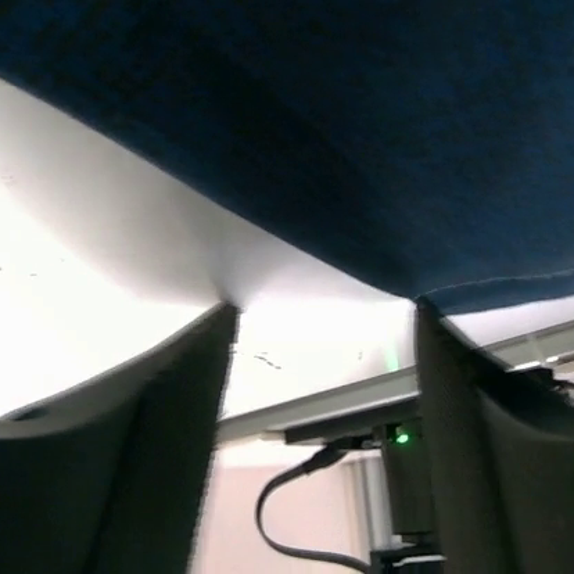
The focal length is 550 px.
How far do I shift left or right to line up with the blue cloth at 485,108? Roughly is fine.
right: 3 cm
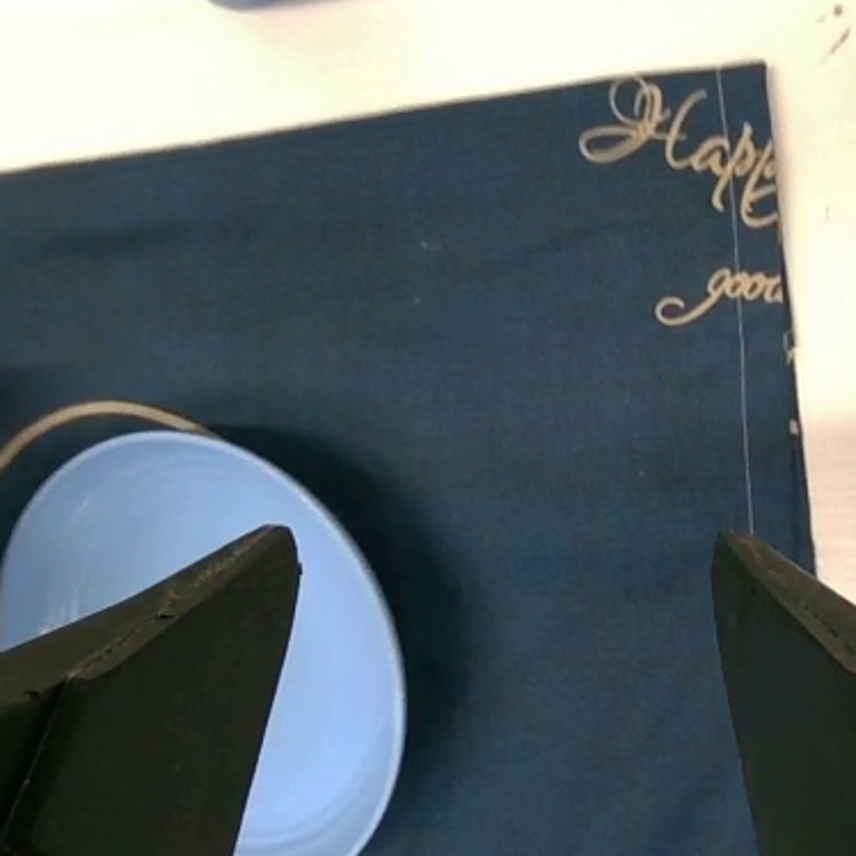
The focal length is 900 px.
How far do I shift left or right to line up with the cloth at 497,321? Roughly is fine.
left: 1 cm
